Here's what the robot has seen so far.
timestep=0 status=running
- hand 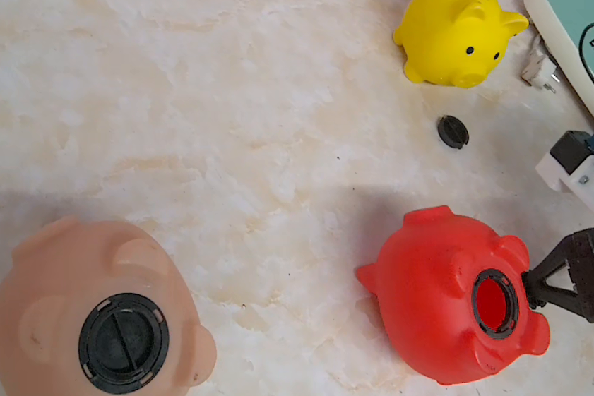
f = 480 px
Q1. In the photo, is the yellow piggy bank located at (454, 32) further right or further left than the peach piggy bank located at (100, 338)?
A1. Right.

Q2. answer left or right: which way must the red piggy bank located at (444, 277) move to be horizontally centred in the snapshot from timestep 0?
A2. Left.

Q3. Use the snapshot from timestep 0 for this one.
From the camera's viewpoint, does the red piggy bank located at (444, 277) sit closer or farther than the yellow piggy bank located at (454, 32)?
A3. Closer.

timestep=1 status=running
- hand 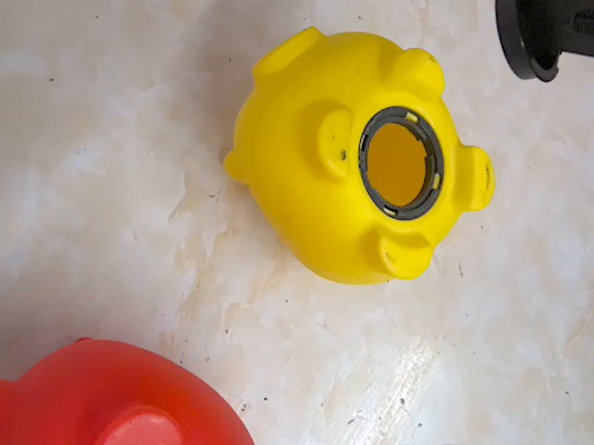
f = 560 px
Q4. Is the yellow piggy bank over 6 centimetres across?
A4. Yes.

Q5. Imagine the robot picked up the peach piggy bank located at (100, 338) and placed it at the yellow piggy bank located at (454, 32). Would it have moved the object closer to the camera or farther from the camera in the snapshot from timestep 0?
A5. Farther.

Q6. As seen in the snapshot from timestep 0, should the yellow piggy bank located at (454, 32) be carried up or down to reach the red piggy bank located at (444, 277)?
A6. Down.

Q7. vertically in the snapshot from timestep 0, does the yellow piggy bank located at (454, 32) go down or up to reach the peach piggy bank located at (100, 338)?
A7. Down.

